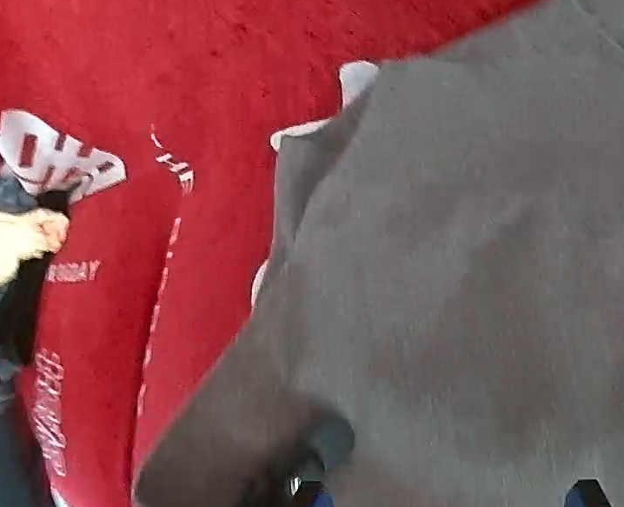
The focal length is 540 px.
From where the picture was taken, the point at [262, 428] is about 22.3cm away.
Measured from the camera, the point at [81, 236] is 73.0cm away.
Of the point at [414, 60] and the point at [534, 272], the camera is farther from the point at [414, 60].
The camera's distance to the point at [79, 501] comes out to 61.7cm.
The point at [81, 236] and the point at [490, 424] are 69.2cm apart.
